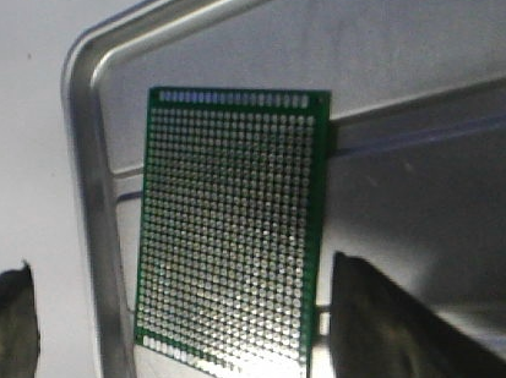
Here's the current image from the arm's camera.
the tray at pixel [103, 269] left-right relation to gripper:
left
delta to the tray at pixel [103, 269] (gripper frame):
left: 2.5 cm, down: 3.5 cm and forward: 6.9 cm
